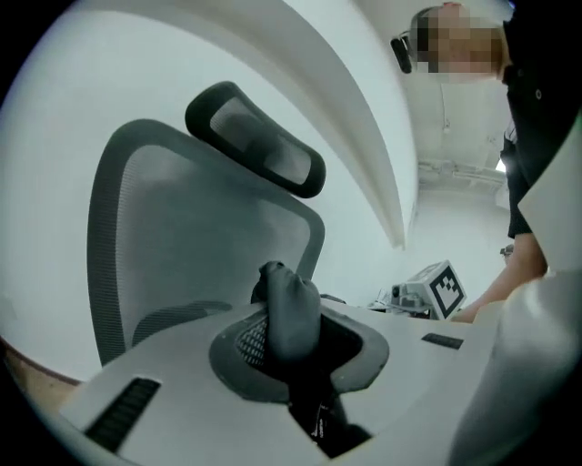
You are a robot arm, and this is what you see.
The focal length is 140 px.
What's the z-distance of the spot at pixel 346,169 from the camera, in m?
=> The depth is 0.595 meters.
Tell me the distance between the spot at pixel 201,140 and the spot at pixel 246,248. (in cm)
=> About 23.0 centimeters.
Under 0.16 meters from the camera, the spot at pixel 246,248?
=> No.
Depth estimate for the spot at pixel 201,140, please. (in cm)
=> Around 19.7 centimeters.
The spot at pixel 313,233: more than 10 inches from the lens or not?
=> Yes.
